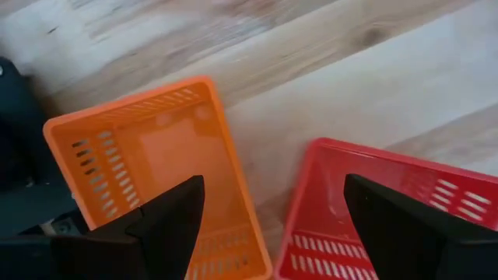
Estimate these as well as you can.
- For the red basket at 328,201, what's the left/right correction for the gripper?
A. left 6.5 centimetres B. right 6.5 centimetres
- B
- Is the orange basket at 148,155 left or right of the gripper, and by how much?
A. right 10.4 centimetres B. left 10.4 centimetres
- B
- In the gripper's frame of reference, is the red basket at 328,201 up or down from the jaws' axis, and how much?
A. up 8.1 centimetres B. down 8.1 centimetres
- B
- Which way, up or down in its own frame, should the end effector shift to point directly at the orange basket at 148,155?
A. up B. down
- B
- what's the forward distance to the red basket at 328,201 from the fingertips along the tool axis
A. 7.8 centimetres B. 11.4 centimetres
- B
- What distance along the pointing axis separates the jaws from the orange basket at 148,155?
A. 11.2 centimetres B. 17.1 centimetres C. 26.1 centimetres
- A
